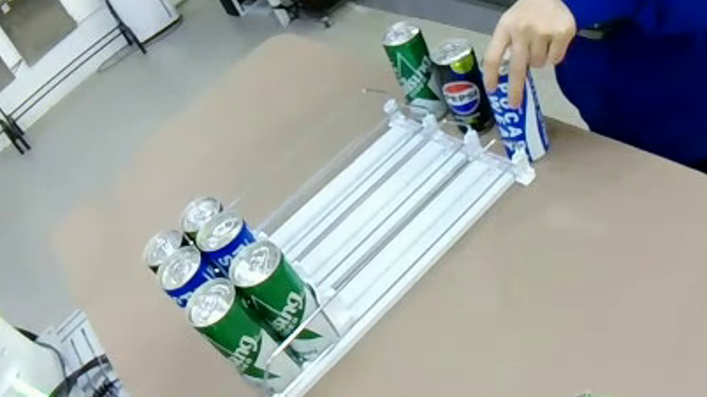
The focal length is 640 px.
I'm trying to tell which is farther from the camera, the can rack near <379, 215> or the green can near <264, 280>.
The can rack is the farther one.
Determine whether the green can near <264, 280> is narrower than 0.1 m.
yes
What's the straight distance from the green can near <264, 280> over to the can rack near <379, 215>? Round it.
0.23 m or so.
